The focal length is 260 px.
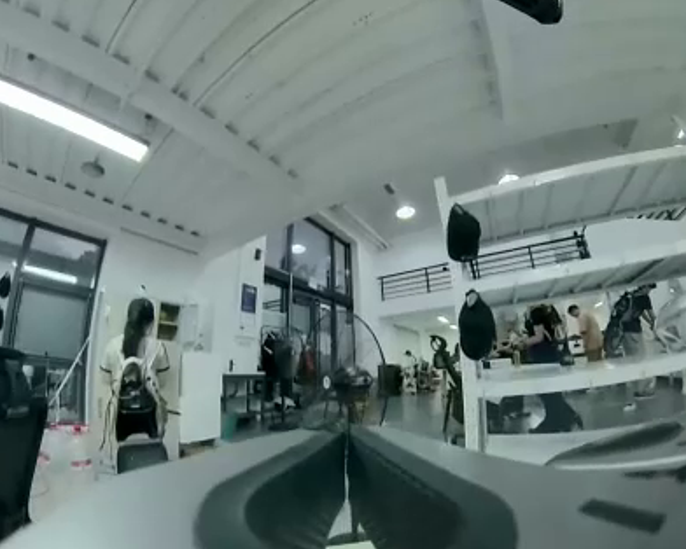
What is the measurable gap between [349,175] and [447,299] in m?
5.01

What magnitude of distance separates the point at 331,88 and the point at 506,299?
1.74 m

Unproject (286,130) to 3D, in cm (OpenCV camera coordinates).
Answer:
(-44.5, -114.7, 194.8)

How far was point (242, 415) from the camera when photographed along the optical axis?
3.15 meters

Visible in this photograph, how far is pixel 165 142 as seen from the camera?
1.88 meters

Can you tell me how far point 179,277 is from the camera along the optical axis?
314.8 centimetres

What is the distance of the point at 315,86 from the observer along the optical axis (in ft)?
5.27

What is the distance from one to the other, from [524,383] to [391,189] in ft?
18.28

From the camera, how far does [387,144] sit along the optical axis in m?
2.10

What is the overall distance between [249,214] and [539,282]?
2.84m

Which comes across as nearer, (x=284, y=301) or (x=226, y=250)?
(x=226, y=250)

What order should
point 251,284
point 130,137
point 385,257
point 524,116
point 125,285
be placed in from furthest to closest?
1. point 385,257
2. point 251,284
3. point 125,285
4. point 524,116
5. point 130,137

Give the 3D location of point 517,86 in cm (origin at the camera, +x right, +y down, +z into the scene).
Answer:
(121.0, -135.5, 146.5)

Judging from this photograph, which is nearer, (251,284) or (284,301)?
(251,284)

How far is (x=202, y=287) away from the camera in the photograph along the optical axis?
3.39 m

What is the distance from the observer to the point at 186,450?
2.21 meters

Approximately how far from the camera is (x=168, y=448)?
207.4cm

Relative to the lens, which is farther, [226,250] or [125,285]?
[226,250]

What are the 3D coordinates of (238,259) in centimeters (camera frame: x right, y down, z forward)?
(-166.3, -25.4, 406.2)

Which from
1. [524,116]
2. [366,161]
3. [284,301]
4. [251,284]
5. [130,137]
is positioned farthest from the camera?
[284,301]

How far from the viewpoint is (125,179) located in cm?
216.9

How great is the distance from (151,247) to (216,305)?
3.830ft

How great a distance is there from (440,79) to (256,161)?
60.09 inches
